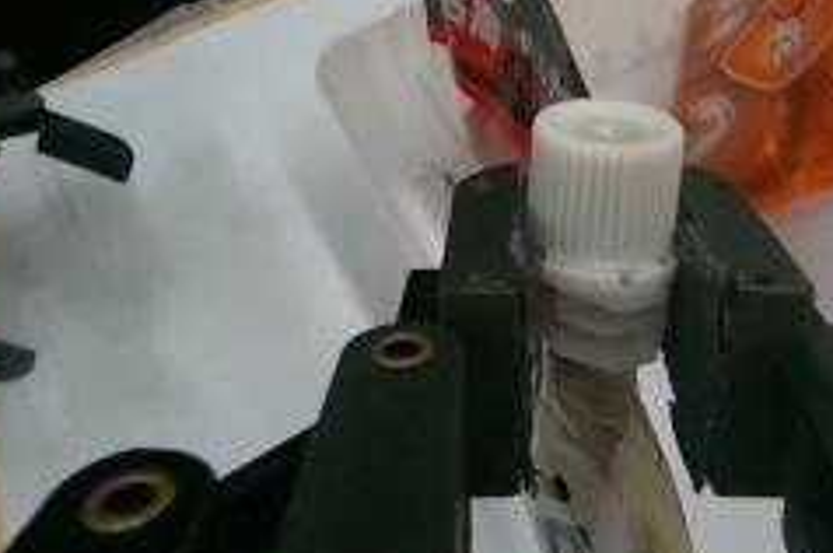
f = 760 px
<question>Grasp planning: width of the white ribbed screw cap?</question>
<answer>0.7 in</answer>
<question>The white ribbed screw cap — how long is it?</question>
<answer>1.0 in</answer>
